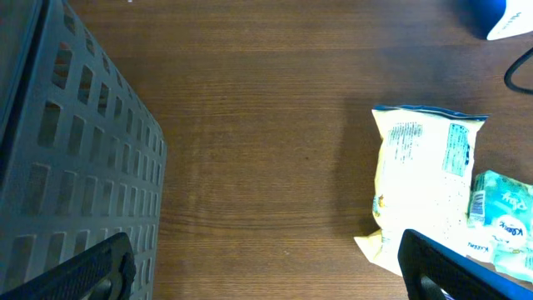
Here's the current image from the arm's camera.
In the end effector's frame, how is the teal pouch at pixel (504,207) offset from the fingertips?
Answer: Right by 26.8 centimetres, down by 11.9 centimetres, forward by 17.4 centimetres
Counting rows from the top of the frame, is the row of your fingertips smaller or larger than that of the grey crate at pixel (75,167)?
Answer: Larger
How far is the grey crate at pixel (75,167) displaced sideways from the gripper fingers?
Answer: Left by 12.4 centimetres
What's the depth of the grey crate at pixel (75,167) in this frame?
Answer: 17.3 centimetres
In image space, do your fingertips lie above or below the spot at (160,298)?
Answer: Above
